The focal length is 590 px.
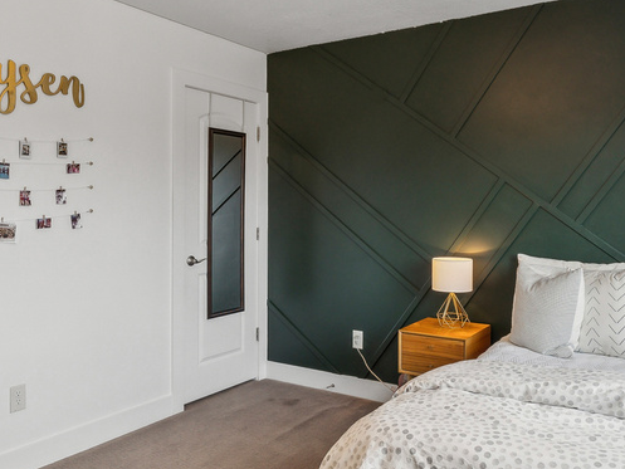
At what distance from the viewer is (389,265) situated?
3.90m

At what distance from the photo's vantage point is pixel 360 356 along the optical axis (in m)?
4.06

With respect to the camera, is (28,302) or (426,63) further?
(426,63)

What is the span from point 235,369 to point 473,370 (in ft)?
8.00

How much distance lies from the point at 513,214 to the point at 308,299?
5.24ft

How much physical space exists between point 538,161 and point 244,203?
6.77 feet

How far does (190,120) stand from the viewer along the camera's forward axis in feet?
12.7

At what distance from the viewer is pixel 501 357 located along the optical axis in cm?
267

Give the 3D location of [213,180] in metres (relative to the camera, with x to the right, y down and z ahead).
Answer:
(-0.67, -0.37, 4.07)

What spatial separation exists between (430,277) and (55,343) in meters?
2.17

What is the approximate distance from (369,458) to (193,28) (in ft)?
9.91

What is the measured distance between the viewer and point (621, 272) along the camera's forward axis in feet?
8.78

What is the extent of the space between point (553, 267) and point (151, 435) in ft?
7.87

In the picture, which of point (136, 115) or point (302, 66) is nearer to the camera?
point (136, 115)

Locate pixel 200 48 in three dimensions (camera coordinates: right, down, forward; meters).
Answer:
(-0.72, -1.22, 3.89)

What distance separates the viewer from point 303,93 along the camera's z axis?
13.9ft

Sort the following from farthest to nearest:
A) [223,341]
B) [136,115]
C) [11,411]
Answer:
[223,341] → [136,115] → [11,411]

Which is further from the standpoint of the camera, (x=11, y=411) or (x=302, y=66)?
(x=302, y=66)

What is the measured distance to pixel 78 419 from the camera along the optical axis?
3221 millimetres

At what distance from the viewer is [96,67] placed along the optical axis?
3269 mm

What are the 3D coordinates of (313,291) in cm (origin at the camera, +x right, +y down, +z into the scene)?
(2, 40, 425)

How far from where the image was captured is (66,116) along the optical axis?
313cm

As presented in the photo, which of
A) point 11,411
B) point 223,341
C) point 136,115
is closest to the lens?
point 11,411
